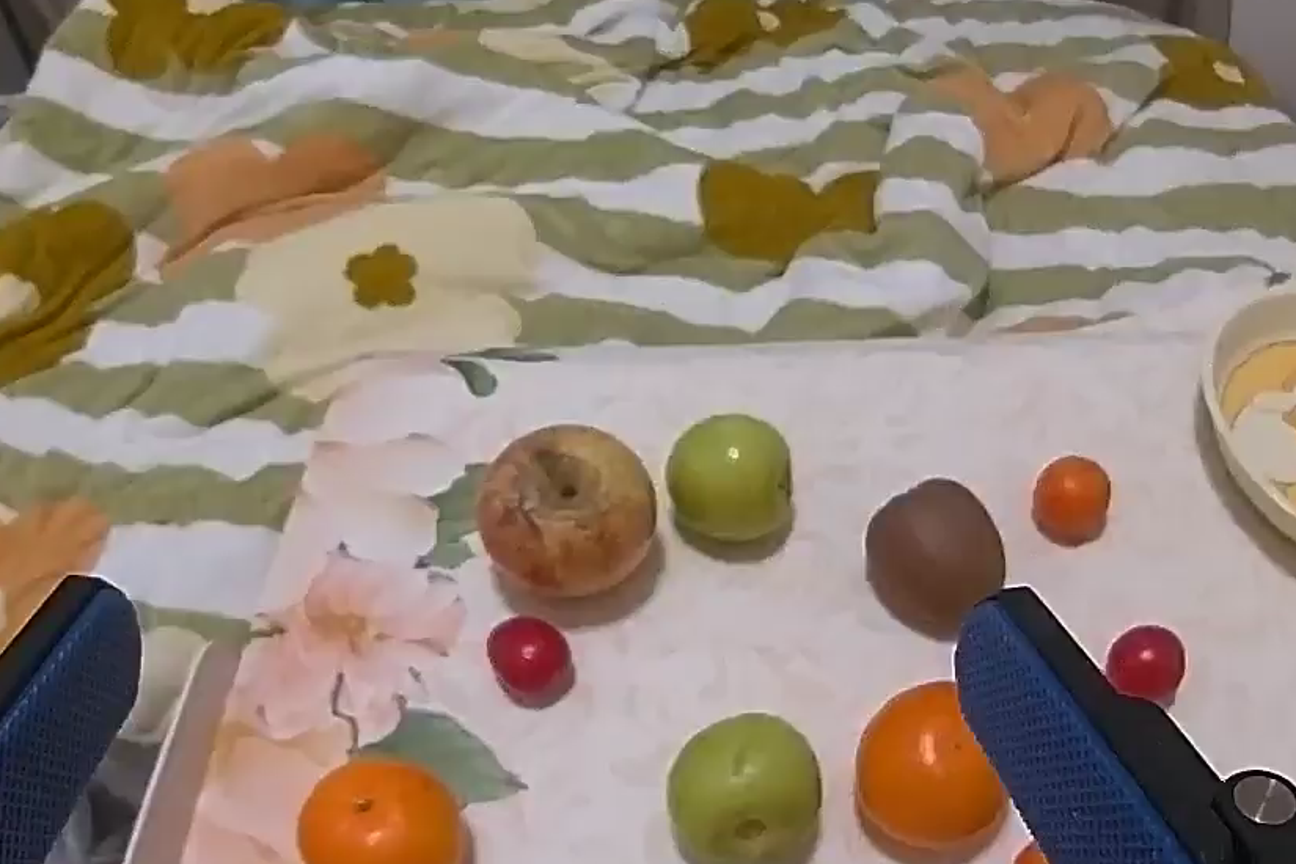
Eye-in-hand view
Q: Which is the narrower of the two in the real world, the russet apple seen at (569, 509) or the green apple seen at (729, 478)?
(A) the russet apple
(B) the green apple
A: B
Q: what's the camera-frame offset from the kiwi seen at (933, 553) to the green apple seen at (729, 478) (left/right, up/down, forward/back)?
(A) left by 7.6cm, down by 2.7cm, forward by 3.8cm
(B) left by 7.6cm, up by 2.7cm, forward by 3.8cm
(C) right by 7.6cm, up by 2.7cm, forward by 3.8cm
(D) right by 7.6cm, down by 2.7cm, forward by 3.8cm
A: B
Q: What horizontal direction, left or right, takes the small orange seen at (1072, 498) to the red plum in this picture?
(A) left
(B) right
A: A
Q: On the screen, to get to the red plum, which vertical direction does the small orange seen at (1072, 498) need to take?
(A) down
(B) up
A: A
